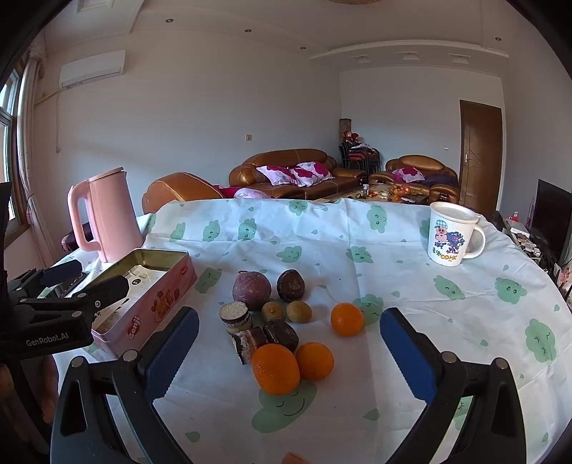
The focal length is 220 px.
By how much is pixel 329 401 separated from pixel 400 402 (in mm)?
65

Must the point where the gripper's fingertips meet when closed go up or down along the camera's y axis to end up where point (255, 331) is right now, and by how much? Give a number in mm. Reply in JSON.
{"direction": "down", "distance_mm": 46}

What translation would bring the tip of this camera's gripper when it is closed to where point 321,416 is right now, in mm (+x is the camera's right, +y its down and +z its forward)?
(26, 104, 10)

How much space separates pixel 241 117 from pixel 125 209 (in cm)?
277.0

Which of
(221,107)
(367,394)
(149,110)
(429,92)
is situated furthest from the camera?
(429,92)

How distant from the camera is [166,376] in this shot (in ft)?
0.212

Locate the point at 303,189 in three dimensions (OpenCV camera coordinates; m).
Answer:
(0.175, -0.675, 2.559)

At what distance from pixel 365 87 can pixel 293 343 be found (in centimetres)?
498.1

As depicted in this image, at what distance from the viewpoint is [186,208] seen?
1.752 ft

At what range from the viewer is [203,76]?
2.015 metres

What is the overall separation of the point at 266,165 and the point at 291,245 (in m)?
2.613

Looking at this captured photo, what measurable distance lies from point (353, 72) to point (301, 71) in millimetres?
1368

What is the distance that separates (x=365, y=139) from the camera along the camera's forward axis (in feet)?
13.126

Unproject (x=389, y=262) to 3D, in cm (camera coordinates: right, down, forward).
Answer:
(17.4, 2.8, 35.0)

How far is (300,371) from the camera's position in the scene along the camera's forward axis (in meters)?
0.171

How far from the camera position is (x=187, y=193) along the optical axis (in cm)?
128.6

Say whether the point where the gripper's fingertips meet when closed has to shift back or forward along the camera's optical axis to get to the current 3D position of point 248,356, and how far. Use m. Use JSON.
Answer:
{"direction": "forward", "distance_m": 0.054}

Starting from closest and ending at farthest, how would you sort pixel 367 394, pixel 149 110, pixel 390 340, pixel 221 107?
pixel 390 340, pixel 367 394, pixel 149 110, pixel 221 107

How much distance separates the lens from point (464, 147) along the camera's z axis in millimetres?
2730

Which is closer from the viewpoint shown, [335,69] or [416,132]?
[416,132]

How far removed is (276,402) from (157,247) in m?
0.431

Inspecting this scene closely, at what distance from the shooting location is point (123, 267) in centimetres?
32.4

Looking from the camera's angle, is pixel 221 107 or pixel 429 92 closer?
pixel 221 107

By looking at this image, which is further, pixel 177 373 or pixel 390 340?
pixel 177 373

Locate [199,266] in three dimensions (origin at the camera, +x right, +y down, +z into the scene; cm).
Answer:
(-16.1, 3.8, 37.4)

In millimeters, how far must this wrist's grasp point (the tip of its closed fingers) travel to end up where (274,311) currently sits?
120

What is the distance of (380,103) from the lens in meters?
3.444
